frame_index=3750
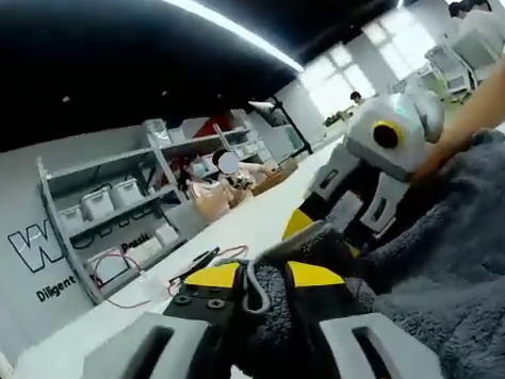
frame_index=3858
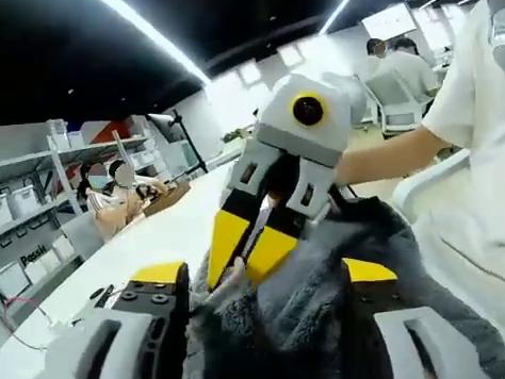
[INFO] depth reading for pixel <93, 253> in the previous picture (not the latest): 1941 mm
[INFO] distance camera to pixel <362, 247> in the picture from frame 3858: 239 mm
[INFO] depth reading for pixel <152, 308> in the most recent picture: 71 mm
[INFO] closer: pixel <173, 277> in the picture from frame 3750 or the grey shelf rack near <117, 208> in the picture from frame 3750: Pixel <173, 277> in the picture from frame 3750
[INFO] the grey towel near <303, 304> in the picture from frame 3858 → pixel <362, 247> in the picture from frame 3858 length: 97 mm
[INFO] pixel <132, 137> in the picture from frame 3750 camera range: 2936 mm
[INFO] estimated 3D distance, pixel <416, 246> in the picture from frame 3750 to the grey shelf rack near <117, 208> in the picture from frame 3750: 2365 mm
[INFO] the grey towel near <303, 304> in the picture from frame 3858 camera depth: 209 mm
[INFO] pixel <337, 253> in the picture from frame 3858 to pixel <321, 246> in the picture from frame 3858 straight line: 36 mm
